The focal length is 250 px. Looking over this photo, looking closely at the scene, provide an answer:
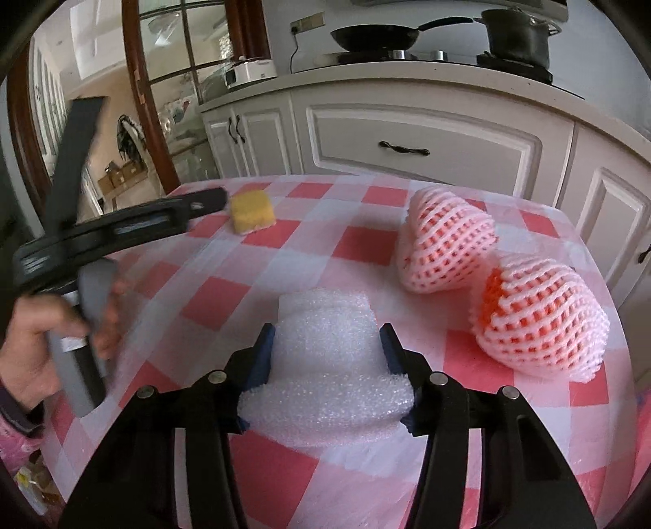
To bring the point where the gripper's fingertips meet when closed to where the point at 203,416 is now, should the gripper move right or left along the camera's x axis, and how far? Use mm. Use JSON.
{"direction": "left", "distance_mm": 37}

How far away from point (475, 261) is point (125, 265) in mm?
444

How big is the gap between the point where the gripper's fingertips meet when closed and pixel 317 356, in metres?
0.033

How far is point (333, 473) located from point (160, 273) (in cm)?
28.7

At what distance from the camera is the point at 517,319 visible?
0.325ft

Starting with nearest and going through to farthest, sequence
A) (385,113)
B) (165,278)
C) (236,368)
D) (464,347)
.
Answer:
(236,368)
(464,347)
(165,278)
(385,113)

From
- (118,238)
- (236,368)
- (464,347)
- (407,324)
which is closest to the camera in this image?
(236,368)

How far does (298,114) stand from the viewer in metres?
0.662

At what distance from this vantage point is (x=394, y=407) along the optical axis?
0.226ft

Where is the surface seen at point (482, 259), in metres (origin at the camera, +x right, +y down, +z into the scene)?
(0.114, -0.007, 0.160)

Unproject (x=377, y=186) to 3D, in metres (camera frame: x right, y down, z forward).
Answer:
(0.073, -0.121, 0.351)

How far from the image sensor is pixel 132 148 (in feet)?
5.781

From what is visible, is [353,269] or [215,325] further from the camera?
[353,269]

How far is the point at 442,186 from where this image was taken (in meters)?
0.344

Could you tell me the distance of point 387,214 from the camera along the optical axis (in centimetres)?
29.2

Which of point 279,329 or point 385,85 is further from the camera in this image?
point 385,85

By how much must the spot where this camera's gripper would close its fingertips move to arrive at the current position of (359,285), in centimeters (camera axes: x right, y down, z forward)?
(2.6, -2.2, 8.4)

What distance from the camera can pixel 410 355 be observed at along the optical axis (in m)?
0.091

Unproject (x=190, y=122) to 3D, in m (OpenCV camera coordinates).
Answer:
(-0.876, -0.935, 1.222)

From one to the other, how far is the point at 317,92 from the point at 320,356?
69.7 centimetres

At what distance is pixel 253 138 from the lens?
88.8 centimetres

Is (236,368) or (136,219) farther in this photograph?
(136,219)

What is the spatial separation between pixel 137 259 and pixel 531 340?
0.451 meters

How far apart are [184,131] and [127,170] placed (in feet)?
7.732

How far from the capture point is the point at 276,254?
0.259 metres

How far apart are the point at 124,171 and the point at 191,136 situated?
243.5 cm

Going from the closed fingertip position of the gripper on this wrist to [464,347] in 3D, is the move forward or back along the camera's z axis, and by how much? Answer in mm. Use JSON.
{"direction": "forward", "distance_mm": 26}
